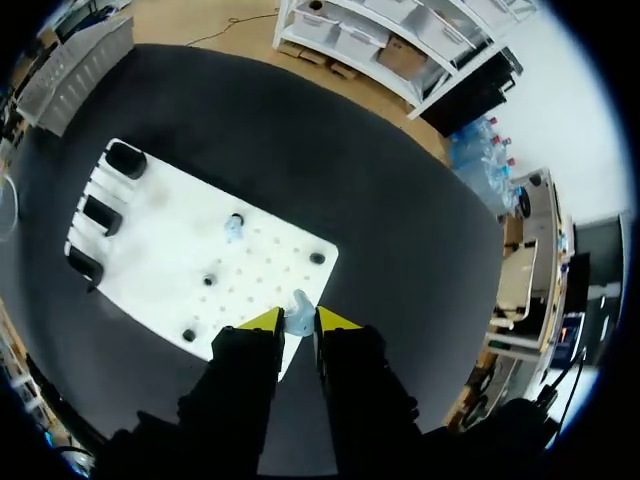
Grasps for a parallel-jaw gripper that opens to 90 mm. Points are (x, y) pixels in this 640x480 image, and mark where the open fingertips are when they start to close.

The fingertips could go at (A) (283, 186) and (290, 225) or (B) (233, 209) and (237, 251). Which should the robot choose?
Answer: B

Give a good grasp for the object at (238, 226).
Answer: [[218, 242], [253, 216]]

